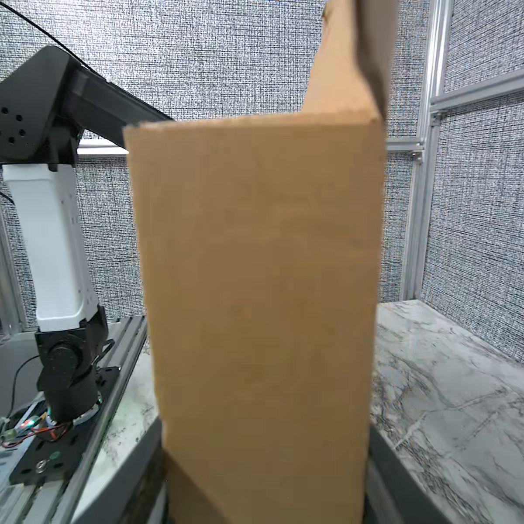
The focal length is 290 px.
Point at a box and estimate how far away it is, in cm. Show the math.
Position in the image: (259, 295)
Edge pixels: (139, 252), (379, 268)
Span in pixels = sqrt((379 - 139)^2 + (268 - 252)^2) = 241 px
Physical span ≈ 5.2 cm
Distance = focal length * physical span / span in pixels = 290 * 5.2 / 241 = 6.3 cm
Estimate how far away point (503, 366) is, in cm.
52.9
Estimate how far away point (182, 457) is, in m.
0.07
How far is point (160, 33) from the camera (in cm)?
64.2
